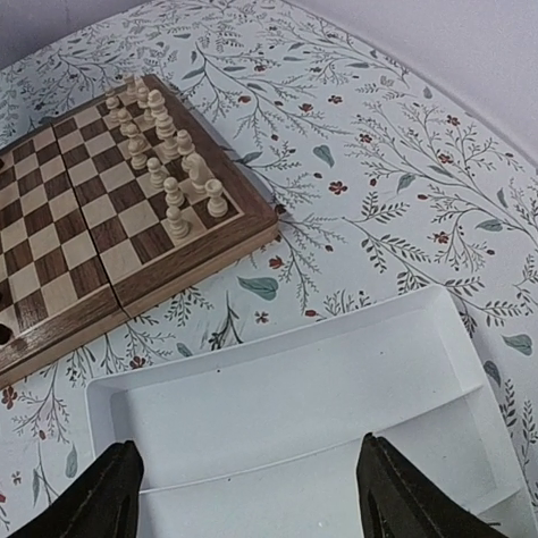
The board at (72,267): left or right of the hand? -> Left, that's it.
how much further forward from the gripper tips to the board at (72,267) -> 21.0 centimeters ahead.
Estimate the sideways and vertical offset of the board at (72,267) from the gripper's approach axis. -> Shift 14.3 centimeters left and 4.5 centimeters down.
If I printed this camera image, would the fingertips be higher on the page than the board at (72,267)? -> No.
